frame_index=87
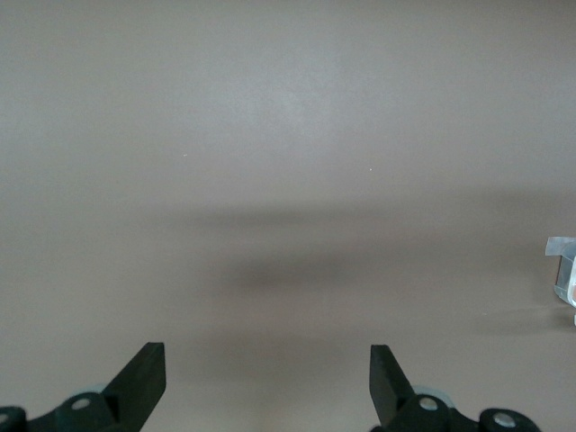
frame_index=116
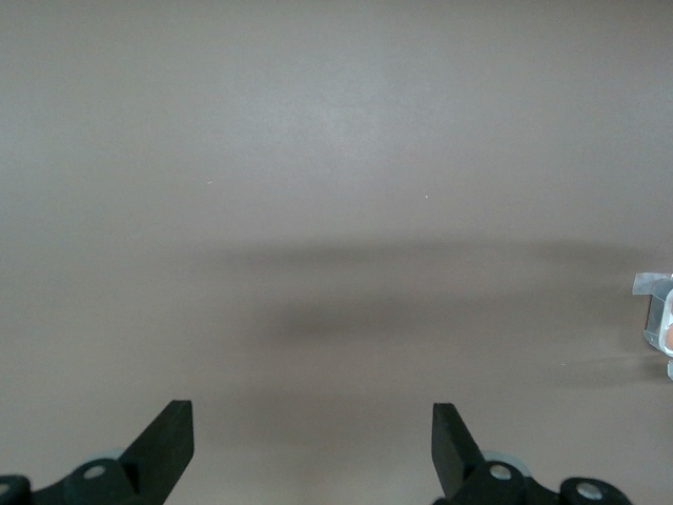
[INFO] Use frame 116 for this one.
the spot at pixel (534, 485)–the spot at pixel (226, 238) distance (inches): 19
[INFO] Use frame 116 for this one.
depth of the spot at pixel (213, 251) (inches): 21
